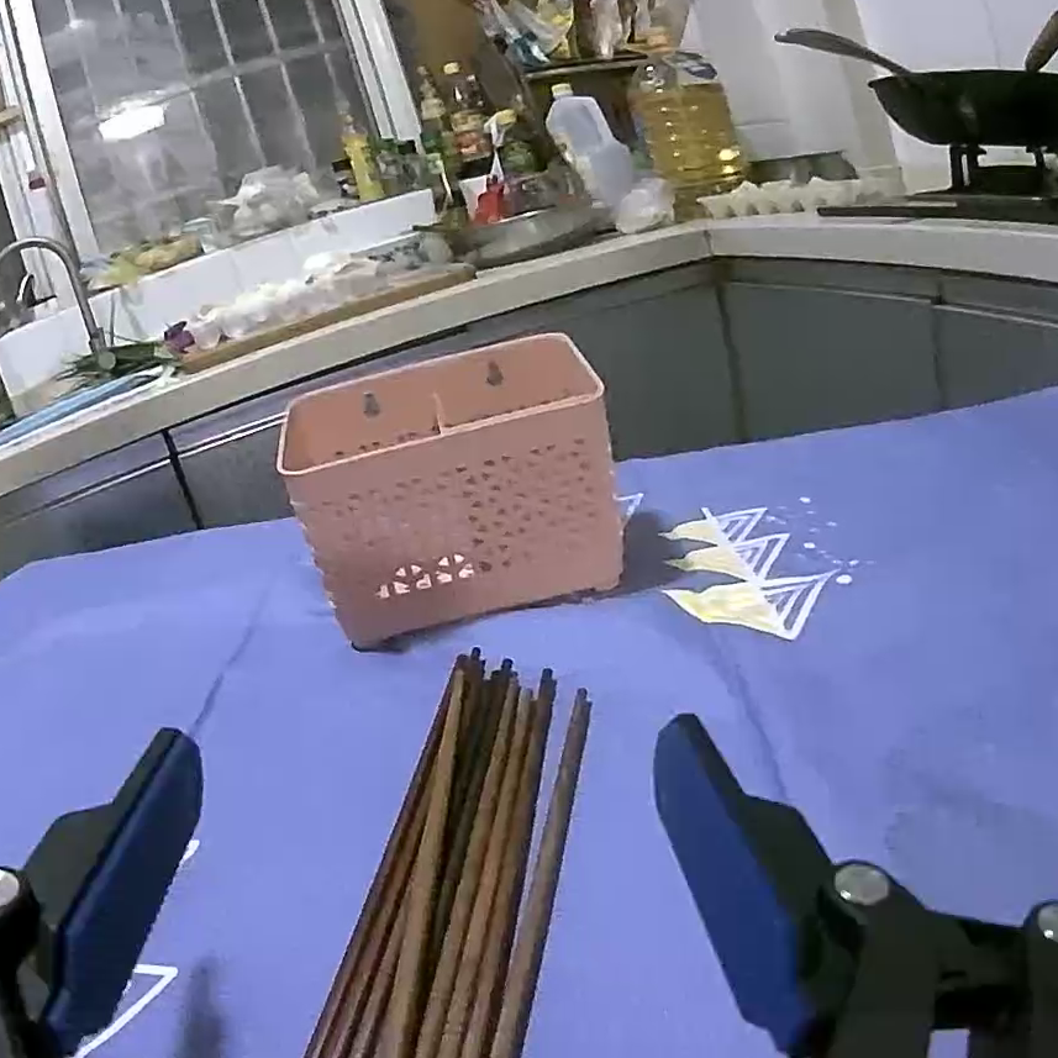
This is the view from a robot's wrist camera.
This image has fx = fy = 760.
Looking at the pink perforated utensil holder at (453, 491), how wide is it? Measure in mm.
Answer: 158
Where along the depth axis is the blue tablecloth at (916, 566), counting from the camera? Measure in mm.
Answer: 326
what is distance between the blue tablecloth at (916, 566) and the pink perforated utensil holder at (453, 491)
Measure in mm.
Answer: 240
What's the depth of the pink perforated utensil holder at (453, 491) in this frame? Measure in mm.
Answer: 369
